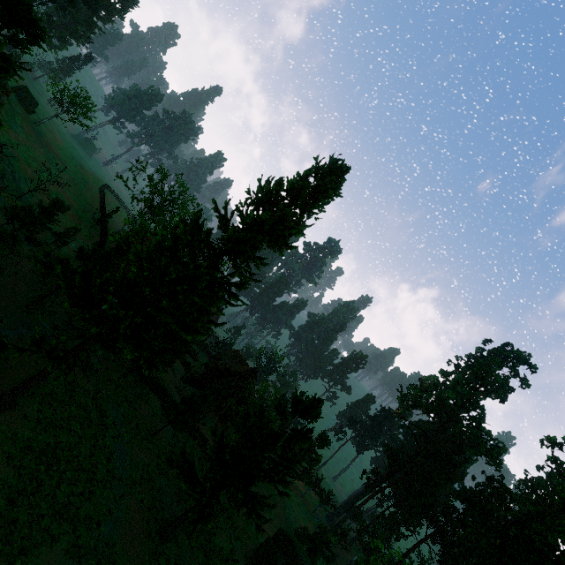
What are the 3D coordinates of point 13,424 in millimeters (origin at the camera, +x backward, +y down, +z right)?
(-16047, 8049, -15270)

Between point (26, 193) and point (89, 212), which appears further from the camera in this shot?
point (89, 212)

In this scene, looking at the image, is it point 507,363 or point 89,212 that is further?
point 507,363

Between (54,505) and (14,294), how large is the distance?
572 inches

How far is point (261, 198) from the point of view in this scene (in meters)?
18.1

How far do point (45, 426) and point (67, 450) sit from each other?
2.03m

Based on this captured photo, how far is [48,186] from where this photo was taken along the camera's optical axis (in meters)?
38.8

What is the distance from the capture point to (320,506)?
5172 centimetres

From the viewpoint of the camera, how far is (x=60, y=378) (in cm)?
2039

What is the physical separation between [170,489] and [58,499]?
30.4 ft

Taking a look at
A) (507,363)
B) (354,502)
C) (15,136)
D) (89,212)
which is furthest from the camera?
(507,363)

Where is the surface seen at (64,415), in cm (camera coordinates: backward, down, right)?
(-1889, 888, -1461)

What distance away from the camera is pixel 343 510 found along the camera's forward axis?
55.8 metres

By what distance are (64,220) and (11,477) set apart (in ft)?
112

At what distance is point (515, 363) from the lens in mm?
61312

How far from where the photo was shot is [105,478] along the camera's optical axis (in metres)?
18.7

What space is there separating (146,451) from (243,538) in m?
13.9

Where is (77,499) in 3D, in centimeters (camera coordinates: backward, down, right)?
(-1642, 1260, -1193)

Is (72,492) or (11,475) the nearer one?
(11,475)

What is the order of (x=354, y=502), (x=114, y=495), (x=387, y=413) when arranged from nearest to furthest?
(x=114, y=495) < (x=354, y=502) < (x=387, y=413)

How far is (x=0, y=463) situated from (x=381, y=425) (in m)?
76.3

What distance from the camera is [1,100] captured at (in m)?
29.3

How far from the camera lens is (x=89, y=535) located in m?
15.8
